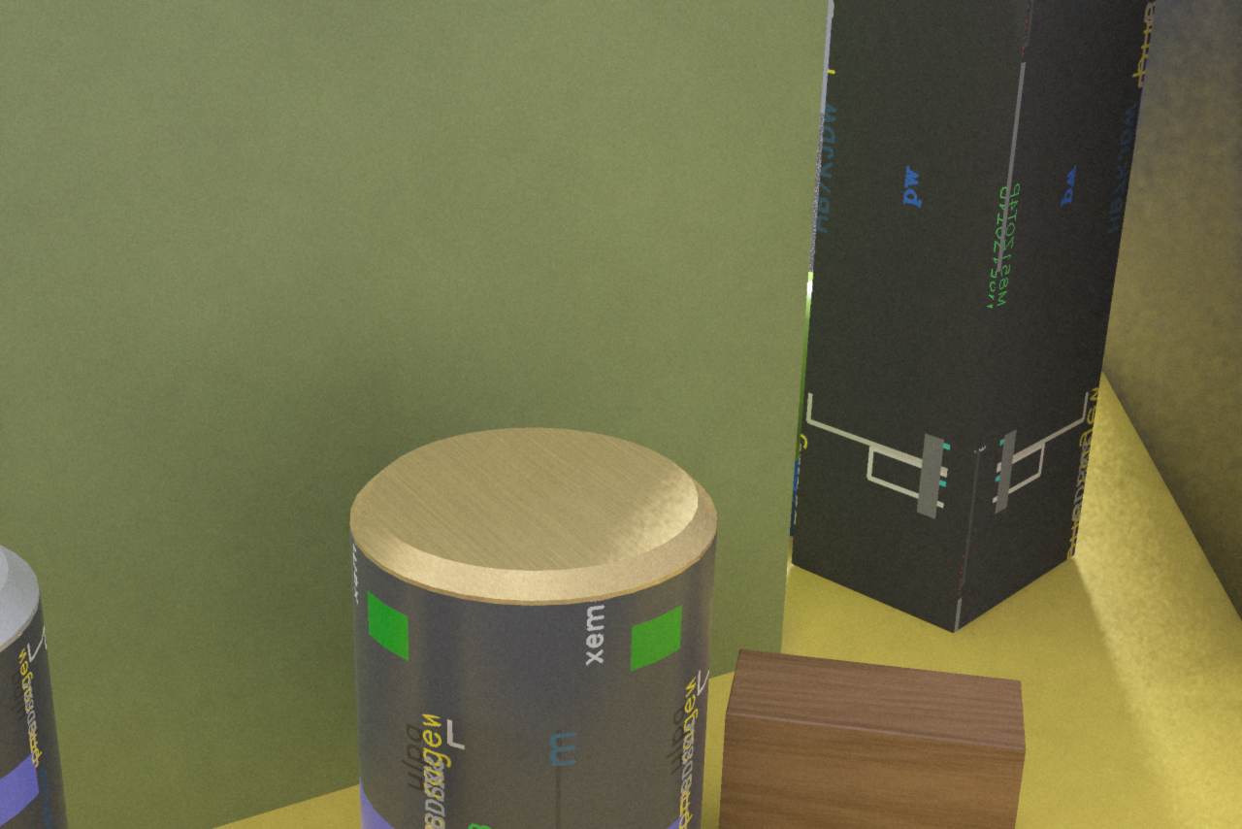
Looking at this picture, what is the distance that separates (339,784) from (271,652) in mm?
46

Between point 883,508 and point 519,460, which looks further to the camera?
point 883,508

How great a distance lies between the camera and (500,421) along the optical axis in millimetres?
422

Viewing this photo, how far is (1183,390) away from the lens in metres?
0.571

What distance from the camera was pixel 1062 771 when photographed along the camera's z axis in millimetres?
452

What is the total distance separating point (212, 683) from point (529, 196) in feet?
0.450

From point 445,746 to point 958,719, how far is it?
125mm

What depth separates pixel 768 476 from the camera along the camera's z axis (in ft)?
1.555

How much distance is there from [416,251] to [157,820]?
150 millimetres

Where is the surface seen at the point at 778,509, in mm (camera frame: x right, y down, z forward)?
(44, 26, 480)

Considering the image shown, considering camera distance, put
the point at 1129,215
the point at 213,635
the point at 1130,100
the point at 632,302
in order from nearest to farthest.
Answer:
1. the point at 213,635
2. the point at 632,302
3. the point at 1130,100
4. the point at 1129,215

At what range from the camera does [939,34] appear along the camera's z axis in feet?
1.520

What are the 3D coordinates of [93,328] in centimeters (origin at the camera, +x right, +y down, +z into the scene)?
(-11.1, -1.8, 36.0)

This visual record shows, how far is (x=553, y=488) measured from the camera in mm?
348

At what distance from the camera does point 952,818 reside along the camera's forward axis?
1.279 feet

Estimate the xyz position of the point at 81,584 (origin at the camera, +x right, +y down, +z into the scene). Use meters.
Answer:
(-0.119, 0.038, 0.379)

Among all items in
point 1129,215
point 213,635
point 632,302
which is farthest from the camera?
point 1129,215

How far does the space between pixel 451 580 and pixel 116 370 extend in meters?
0.099

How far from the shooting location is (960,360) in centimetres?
48.8

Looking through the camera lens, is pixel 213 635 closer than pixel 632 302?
Yes

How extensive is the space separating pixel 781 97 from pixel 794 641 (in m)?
0.167

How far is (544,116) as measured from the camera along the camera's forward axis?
0.398 meters

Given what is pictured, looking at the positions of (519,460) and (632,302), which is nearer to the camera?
(519,460)
